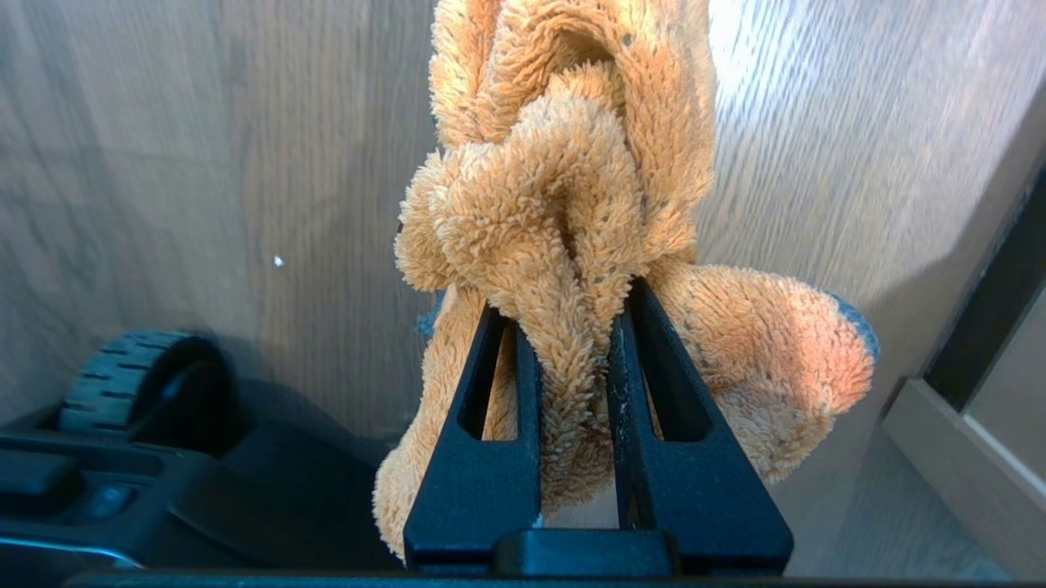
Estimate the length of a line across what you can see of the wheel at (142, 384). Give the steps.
Physical size ≈ 13.2 cm
Edges: (79, 377), (231, 396)
Size in pixels = √((231 − 79)² + (396 − 377)²) = 153 px
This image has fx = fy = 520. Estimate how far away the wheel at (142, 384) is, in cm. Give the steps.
Depth = focal length × physical size ÷ size in pixels = 520 × 13.2 ÷ 153 = 44.9 cm
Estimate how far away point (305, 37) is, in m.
0.39
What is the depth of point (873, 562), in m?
0.55
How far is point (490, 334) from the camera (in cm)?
10.8
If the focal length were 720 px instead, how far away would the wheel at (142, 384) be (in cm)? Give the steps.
Depth = focal length × physical size ÷ size in pixels = 720 × 13.2 ÷ 153 = 62.1 cm
